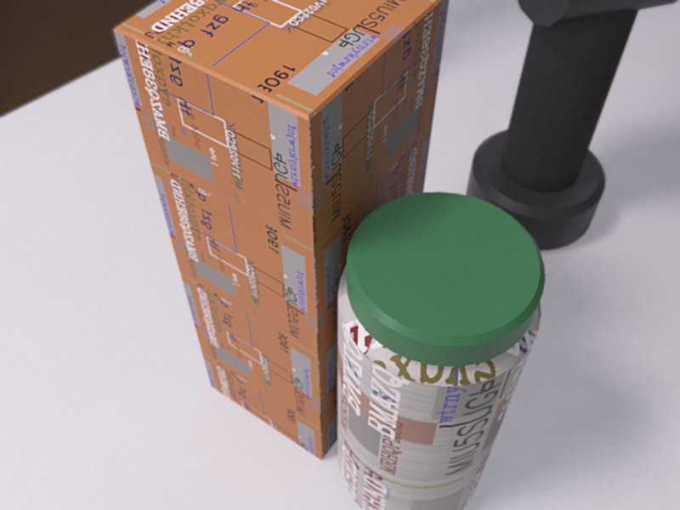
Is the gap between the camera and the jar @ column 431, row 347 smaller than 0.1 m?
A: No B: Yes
A
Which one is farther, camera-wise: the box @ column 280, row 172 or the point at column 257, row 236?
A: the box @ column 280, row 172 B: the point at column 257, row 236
B
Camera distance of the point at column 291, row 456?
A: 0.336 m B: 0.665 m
A
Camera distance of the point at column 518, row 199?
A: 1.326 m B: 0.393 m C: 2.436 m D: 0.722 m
B
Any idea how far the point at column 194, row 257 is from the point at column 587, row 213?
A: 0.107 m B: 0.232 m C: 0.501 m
B
